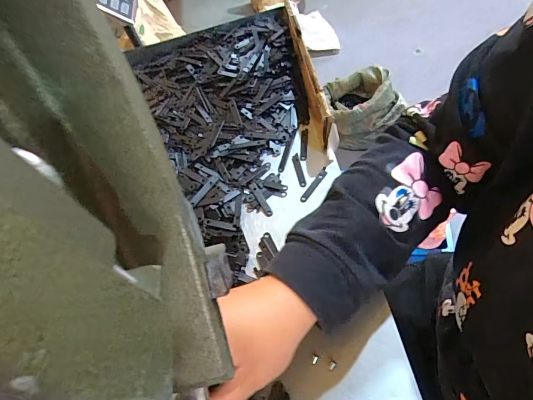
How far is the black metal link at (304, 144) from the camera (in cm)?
47.2
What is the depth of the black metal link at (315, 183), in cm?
42.8
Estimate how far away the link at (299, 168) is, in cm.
44.4
